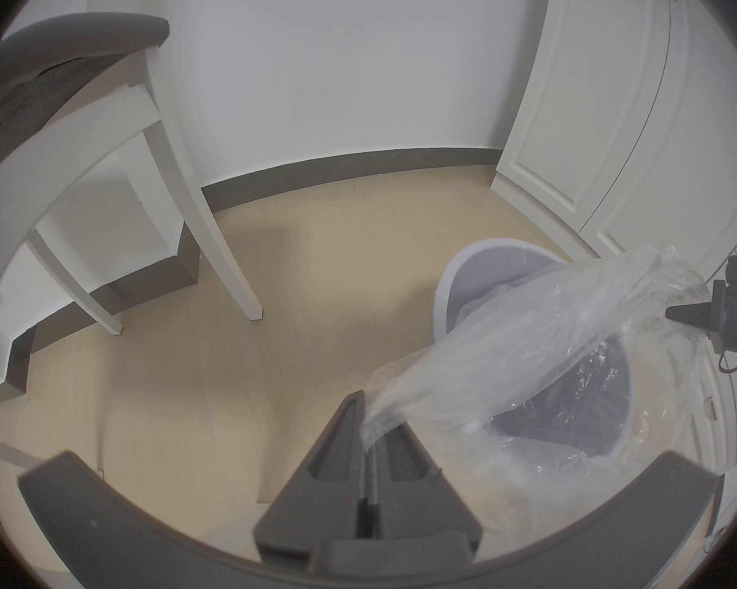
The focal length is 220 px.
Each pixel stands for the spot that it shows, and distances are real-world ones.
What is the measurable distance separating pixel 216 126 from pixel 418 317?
0.68 metres

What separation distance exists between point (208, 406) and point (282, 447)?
14.5 cm

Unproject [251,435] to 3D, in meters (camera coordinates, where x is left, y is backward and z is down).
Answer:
(0.180, -0.280, 0.220)

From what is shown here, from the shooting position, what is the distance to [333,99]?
0.48 m

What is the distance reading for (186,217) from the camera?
19.4cm

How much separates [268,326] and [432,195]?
0.66 metres

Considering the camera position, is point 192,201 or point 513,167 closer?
point 192,201

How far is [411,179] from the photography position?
75.6 centimetres

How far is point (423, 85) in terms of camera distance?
527 millimetres

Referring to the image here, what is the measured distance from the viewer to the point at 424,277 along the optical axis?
0.49 metres

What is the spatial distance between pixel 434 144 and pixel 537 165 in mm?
403

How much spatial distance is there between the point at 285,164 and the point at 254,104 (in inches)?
7.91

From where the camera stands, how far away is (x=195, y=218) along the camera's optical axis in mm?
200

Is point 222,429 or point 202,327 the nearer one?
point 222,429

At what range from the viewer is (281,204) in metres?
0.61

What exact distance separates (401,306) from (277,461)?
347mm

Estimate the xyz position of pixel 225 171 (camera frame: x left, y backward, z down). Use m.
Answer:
(0.412, -0.499, -0.350)

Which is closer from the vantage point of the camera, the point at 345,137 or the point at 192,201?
the point at 192,201

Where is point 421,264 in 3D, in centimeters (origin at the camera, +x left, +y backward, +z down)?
(-12.6, -51.0, -7.2)

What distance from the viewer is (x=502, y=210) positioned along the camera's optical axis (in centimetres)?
70.5

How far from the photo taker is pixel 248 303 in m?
0.35

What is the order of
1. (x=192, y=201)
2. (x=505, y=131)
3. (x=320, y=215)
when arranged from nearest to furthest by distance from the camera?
(x=192, y=201)
(x=320, y=215)
(x=505, y=131)

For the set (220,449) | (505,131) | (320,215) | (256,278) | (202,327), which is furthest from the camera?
(505,131)
